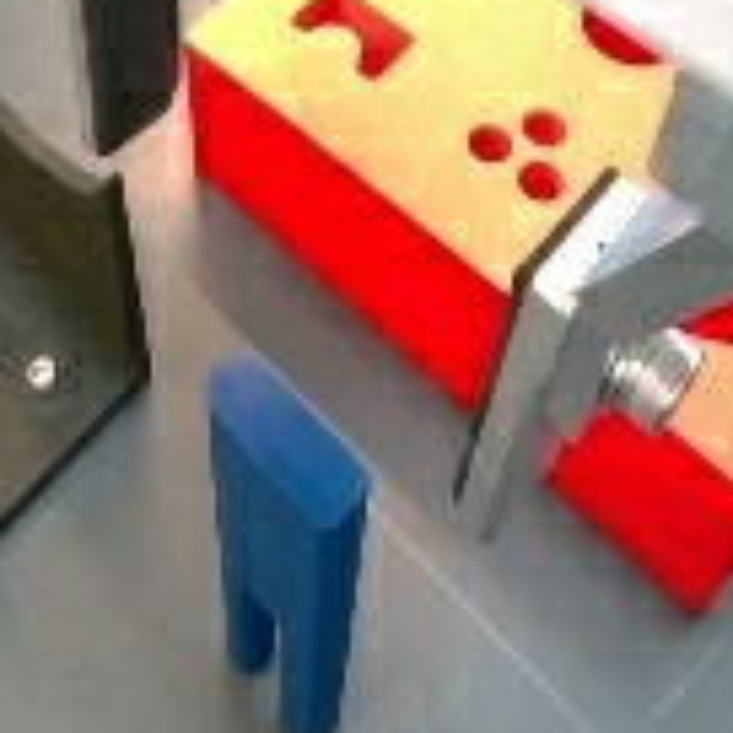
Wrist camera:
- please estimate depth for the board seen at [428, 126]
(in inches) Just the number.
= 11.8
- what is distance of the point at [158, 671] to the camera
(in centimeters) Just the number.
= 25.1
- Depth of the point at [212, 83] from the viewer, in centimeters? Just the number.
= 31.6
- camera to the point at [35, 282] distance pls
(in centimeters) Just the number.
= 30.9
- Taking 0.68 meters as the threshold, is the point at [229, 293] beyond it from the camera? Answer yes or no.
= No.
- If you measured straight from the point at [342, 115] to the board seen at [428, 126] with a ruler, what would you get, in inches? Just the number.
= 1.2
